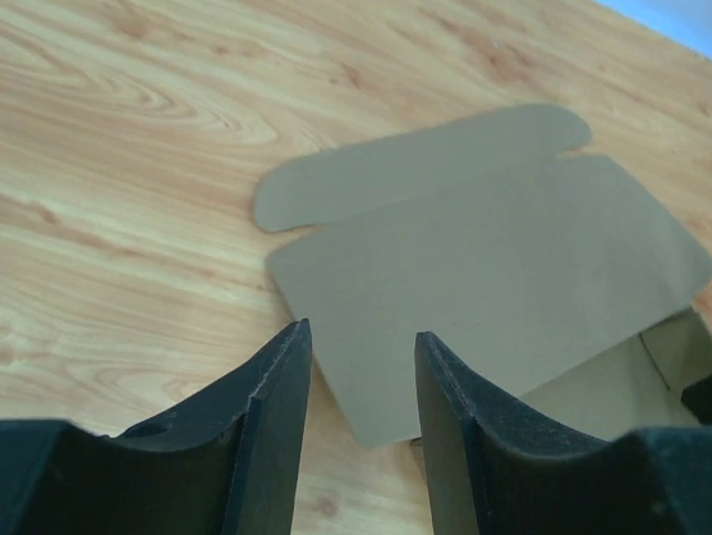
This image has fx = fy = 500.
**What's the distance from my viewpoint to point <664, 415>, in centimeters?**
That's 41.3 cm.

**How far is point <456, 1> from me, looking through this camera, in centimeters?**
It's 51.6 cm away.

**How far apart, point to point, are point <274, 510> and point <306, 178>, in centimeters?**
I get 33.3 cm.

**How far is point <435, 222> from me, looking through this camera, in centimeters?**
It's 42.1 cm away.

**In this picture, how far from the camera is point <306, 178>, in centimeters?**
Depth: 40.6 cm.

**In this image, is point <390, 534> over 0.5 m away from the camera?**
No.

